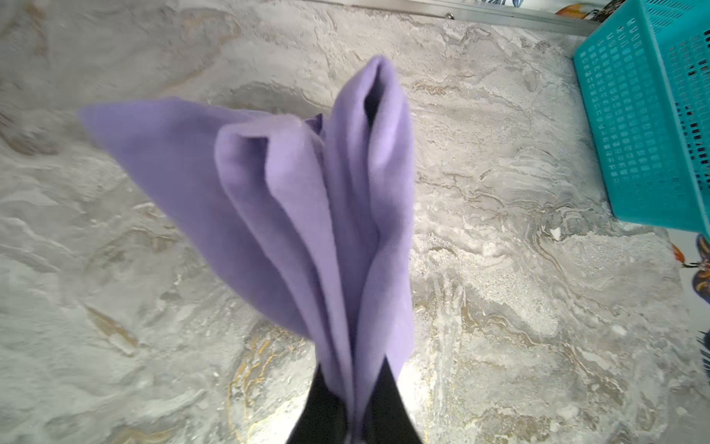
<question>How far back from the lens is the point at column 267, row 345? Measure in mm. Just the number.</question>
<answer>248</answer>
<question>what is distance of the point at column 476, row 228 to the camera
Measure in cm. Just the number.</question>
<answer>33.9</answer>
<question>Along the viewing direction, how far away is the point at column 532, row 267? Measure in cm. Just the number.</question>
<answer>36.6</answer>
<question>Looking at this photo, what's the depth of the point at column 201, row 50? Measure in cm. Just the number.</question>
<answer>24.5</answer>
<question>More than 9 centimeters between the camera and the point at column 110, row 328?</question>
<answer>yes</answer>
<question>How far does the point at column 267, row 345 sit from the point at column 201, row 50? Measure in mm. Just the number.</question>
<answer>270</answer>
